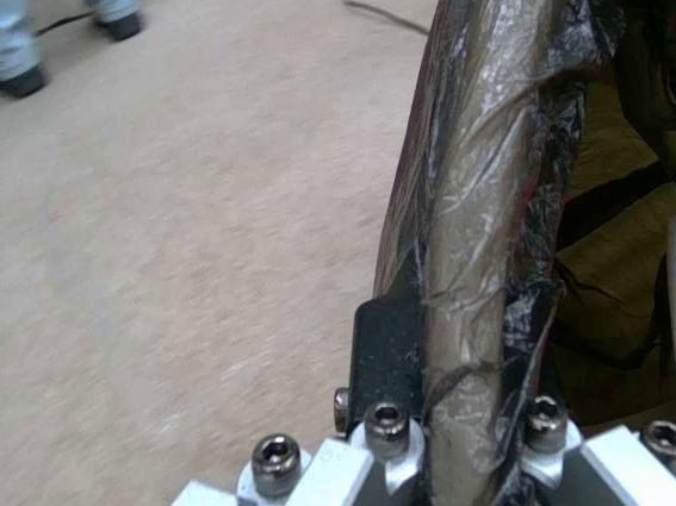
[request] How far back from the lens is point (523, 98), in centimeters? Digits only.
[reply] 12.3
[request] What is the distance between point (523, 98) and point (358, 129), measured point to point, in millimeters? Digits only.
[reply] 805
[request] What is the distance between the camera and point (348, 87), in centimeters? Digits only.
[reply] 102.4
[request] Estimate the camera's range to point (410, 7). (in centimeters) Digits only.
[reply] 118.9
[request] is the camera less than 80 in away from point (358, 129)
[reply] yes
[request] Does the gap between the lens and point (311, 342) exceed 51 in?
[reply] no
